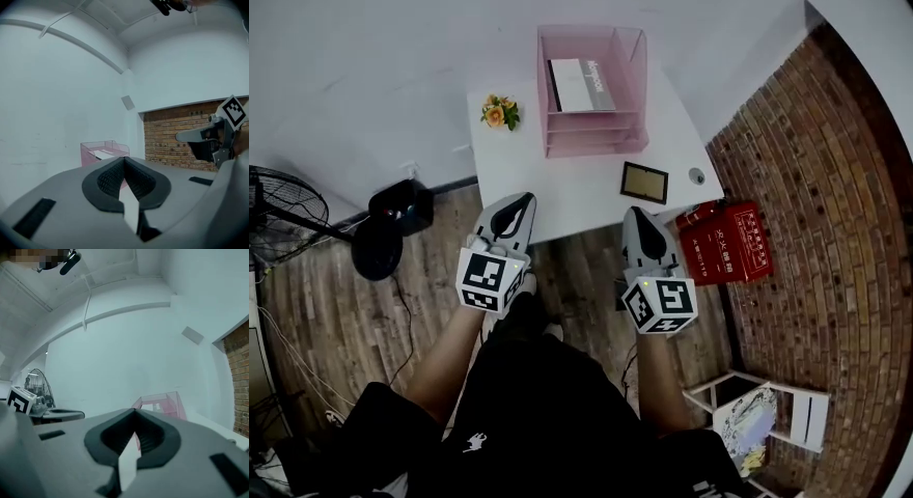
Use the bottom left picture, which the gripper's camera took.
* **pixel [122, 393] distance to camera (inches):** 30.1
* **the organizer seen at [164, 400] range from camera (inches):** 22.9
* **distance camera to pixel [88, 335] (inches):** 38.9
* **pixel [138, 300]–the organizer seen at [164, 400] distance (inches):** 48.1
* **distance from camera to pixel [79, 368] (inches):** 37.5
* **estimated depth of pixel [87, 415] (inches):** 33.5
